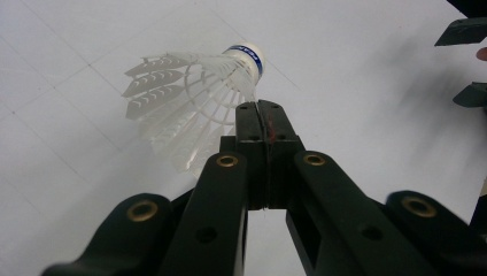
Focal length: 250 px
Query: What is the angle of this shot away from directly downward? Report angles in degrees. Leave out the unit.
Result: 23
